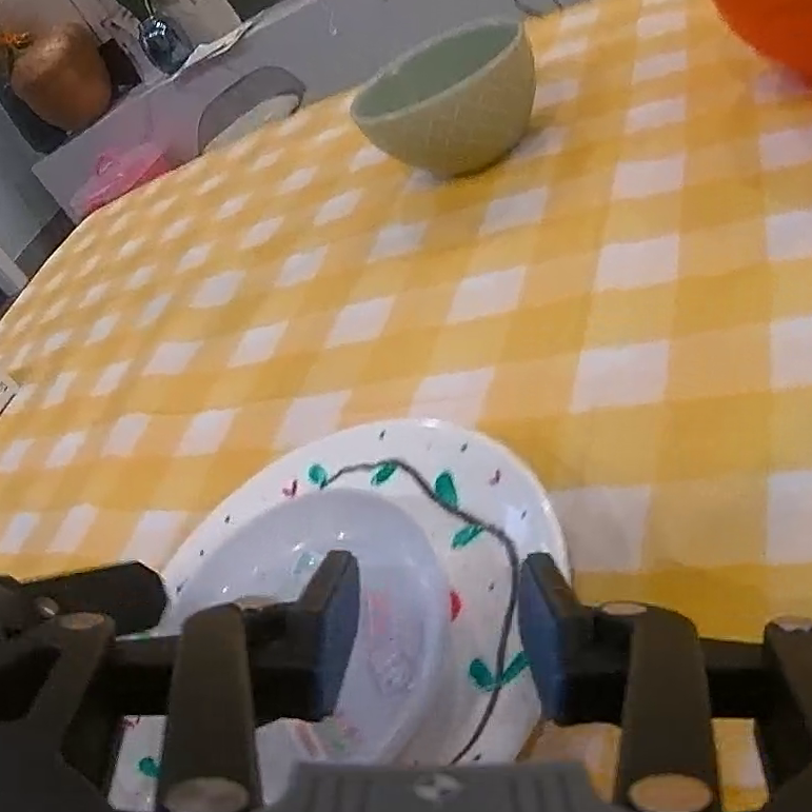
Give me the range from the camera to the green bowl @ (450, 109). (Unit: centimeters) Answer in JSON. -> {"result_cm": 33.2}
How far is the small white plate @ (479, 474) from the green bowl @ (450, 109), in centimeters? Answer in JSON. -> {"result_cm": 19.0}
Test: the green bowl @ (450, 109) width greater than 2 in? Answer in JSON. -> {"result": true}
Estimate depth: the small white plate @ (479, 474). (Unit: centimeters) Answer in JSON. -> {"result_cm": 20.7}
